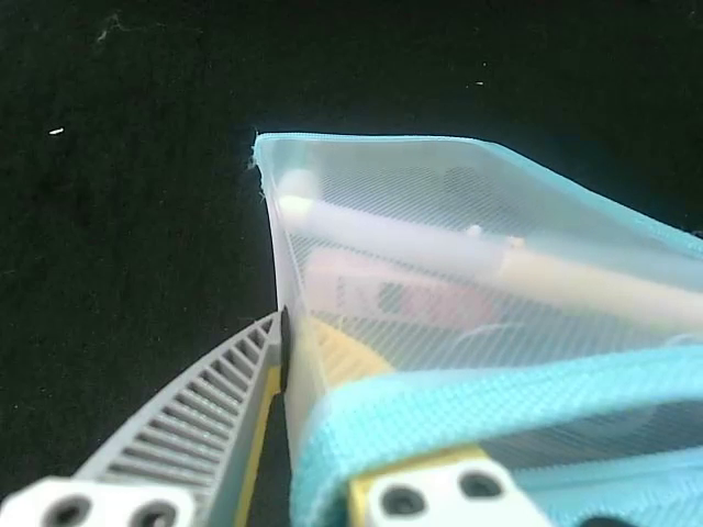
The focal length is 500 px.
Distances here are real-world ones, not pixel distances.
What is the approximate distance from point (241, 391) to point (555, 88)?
268 millimetres

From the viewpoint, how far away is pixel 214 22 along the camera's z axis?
0.964 ft

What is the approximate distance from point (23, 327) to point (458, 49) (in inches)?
11.07

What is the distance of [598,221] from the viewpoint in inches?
9.87

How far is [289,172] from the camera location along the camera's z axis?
0.252 metres

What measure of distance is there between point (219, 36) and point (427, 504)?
0.287m

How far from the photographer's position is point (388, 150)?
25.8 centimetres

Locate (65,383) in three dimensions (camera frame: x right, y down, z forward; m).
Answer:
(-0.135, 0.062, 0.247)

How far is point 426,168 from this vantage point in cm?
25.7

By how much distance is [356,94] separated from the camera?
287 millimetres

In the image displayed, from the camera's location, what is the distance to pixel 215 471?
0.085m

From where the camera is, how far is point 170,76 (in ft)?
0.935

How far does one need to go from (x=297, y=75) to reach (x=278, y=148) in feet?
0.171

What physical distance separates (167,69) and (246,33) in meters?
0.050

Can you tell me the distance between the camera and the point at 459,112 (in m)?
0.286

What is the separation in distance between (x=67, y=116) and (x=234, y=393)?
240mm

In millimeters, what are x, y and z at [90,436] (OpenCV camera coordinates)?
(-120, 87, 242)

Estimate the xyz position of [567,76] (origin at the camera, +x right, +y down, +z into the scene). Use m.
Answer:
(0.134, -0.106, 0.294)
